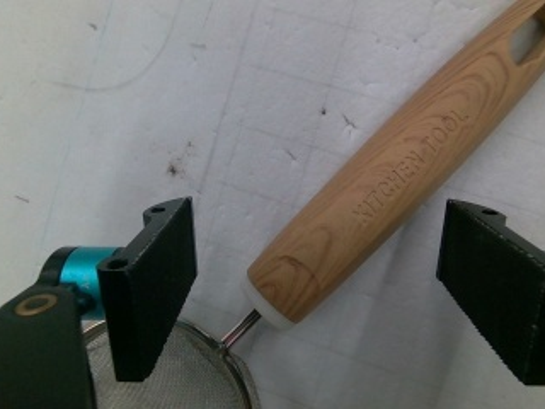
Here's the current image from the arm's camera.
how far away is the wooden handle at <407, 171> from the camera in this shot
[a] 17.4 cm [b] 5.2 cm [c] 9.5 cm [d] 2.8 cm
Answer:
c
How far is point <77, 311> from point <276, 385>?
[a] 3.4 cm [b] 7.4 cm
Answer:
b
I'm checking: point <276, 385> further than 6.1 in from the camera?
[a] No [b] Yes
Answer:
a
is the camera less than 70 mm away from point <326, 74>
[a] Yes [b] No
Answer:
b
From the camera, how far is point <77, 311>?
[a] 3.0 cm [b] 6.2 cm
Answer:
b
